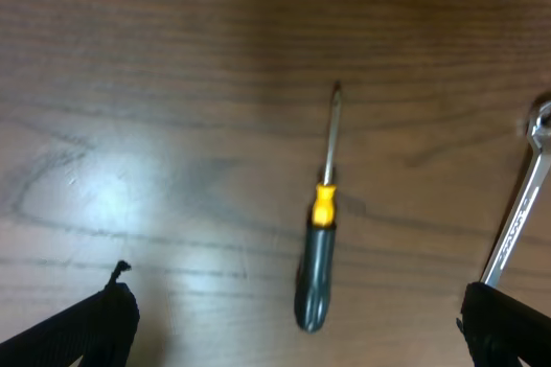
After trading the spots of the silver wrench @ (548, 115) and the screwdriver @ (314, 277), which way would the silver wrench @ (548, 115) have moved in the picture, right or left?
left
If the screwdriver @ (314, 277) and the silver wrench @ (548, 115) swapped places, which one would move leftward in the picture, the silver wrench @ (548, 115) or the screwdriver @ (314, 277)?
the silver wrench
